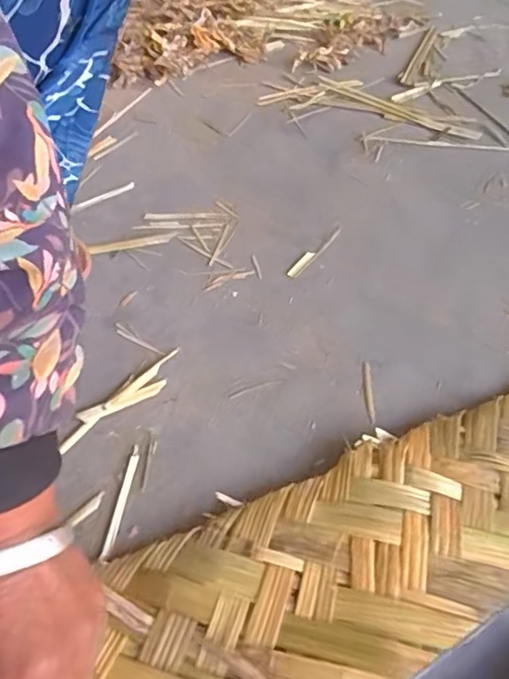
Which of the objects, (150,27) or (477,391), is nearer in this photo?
(477,391)

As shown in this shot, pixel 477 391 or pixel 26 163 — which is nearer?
pixel 26 163

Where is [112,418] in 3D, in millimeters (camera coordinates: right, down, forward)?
(-121, 64, 497)

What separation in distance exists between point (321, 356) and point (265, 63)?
61.5cm

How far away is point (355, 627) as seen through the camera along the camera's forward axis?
383mm

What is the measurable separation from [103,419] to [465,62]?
0.881 m

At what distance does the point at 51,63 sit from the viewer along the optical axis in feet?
1.073

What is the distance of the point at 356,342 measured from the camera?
1.799 ft

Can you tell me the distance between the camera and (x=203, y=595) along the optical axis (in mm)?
397

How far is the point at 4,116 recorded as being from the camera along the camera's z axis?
252 mm

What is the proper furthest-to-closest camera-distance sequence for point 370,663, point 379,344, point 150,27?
point 150,27 > point 379,344 > point 370,663

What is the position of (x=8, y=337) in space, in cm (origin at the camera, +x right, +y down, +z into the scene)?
(-12.3, -0.2, 28.3)

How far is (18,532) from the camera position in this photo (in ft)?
1.104

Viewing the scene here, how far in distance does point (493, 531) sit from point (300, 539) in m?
0.135

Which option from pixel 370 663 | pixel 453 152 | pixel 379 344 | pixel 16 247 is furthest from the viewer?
pixel 453 152

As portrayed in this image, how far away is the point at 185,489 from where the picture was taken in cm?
45.9

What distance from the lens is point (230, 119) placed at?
2.686ft

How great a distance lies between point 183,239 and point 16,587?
0.392 metres

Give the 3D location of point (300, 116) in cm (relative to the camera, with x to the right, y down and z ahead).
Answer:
(7.1, -34.1, 81.5)

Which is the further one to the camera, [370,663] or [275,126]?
[275,126]

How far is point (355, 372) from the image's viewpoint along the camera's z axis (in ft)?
1.736

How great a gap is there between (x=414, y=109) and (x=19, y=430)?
76.5 cm

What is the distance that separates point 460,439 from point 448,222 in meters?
0.304
